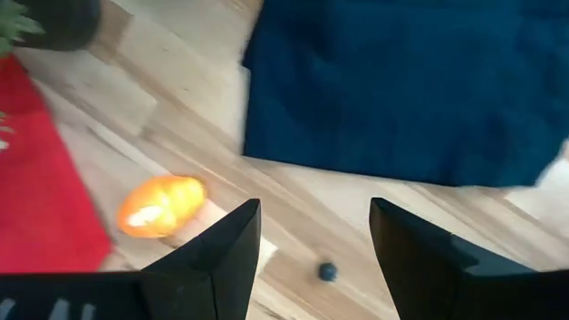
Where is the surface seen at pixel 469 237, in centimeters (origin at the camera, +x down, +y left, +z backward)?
(5.9, -14.0, -21.7)

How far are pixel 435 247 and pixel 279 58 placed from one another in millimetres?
175

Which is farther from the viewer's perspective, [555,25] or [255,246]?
[555,25]

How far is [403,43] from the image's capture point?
19.6 cm

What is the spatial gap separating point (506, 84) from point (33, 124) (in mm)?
355

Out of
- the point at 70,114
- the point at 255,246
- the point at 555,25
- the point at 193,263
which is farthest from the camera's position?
the point at 70,114

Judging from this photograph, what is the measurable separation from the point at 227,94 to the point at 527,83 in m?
0.210

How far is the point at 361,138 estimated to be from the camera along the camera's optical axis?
8.43 inches

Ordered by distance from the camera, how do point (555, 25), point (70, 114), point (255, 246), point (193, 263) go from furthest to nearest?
point (70, 114) > point (555, 25) > point (255, 246) > point (193, 263)

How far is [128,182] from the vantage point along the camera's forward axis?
0.248 meters

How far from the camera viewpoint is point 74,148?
9.82 inches

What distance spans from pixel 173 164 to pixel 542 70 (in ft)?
0.897

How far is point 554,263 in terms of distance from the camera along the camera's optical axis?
0.211m

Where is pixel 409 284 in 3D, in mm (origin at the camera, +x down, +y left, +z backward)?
(33, -33, -76)

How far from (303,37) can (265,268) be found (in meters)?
0.181

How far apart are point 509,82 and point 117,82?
28.9 cm

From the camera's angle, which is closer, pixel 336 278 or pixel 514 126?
pixel 514 126

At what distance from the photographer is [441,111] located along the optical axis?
20.3 centimetres

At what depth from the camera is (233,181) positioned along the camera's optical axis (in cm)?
23.6

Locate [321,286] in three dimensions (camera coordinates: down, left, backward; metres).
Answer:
(0.104, -0.030, -0.239)

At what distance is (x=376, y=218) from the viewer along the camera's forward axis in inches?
3.78

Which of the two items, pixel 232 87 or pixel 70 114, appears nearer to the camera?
pixel 232 87

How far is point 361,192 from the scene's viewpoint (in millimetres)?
224
